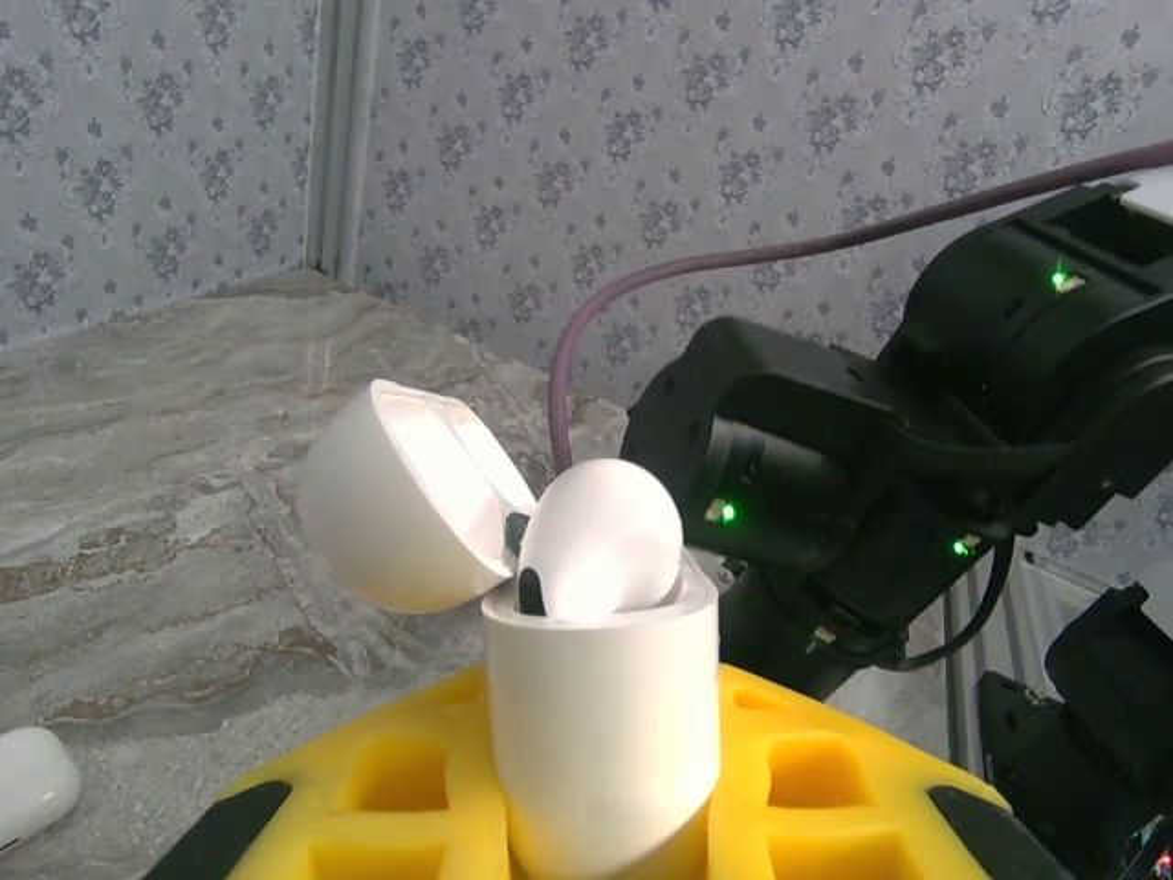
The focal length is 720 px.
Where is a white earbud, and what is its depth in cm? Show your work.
Location: (39, 774)
Endpoints: (40, 728), (40, 829)
Span in the image = 829 - 728 = 101 px
Real span ≈ 3.8 cm
Distance from the camera = focal length · real span / span in the image = 720 · 3.8 / 101 = 27.1 cm
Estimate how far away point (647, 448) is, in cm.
19.9
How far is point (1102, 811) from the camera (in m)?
0.344
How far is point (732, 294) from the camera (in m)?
0.691
